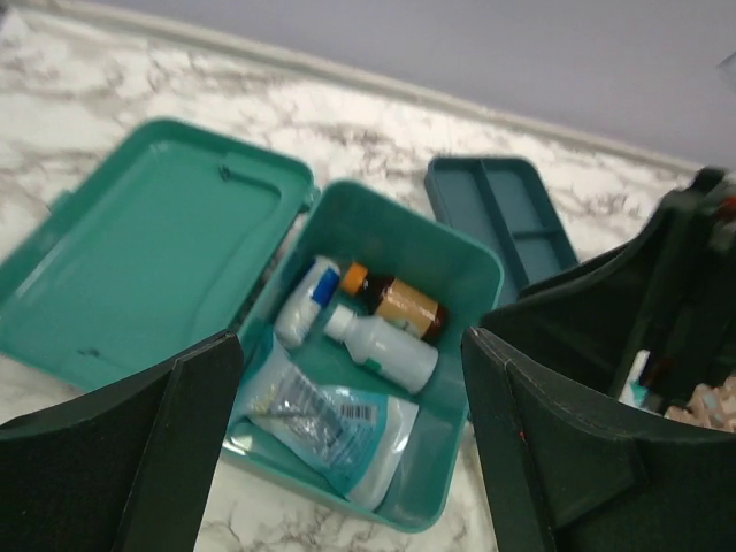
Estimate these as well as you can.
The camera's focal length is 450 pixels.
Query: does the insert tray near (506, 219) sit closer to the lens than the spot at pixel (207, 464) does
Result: nope
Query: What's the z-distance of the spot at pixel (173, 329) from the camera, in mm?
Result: 297 mm
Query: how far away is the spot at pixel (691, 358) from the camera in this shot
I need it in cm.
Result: 17.7 cm
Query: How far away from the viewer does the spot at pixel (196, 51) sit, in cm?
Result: 53.1 cm
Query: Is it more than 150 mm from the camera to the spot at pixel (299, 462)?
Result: yep
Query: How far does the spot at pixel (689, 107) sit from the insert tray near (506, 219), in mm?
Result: 352 mm
